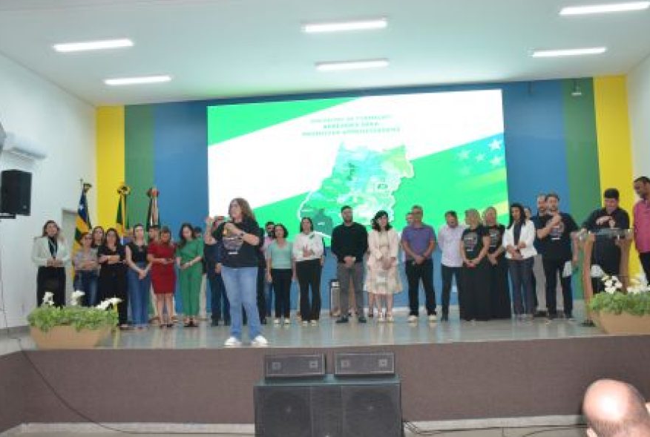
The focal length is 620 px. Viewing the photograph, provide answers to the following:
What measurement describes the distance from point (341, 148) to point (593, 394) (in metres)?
7.86

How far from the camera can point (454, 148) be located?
29.4ft

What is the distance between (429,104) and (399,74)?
677mm

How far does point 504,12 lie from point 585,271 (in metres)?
3.08

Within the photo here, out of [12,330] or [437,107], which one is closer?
[12,330]

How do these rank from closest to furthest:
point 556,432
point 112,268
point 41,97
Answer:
point 556,432 < point 112,268 < point 41,97

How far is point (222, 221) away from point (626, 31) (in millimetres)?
5502

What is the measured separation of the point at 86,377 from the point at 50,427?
1.35 feet

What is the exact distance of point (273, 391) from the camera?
2984 millimetres

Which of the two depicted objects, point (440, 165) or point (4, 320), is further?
point (440, 165)

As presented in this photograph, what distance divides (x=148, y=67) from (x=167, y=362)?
5.09 m

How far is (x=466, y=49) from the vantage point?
25.9 ft

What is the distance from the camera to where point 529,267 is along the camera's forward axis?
6468mm

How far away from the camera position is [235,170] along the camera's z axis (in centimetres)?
925

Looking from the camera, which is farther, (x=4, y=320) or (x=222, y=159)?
(x=222, y=159)

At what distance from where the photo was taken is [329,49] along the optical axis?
773 cm

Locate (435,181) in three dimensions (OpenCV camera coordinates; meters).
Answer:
(1.59, -0.53, 8.98)

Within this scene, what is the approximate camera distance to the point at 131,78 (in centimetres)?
856

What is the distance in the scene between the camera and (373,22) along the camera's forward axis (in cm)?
695

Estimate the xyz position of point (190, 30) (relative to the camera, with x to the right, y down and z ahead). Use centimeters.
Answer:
(-151, -210, 697)

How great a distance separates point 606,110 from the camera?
30.1 ft

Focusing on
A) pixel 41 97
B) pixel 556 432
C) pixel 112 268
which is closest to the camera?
pixel 556 432

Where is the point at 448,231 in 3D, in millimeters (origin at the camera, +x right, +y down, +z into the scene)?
(1355, 138, 6836)
